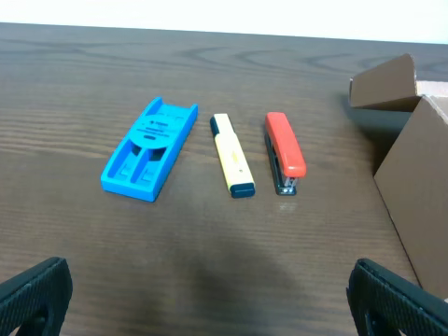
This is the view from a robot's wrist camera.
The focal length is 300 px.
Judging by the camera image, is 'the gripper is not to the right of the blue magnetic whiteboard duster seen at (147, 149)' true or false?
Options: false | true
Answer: false
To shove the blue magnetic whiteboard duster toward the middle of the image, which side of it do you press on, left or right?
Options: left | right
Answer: left
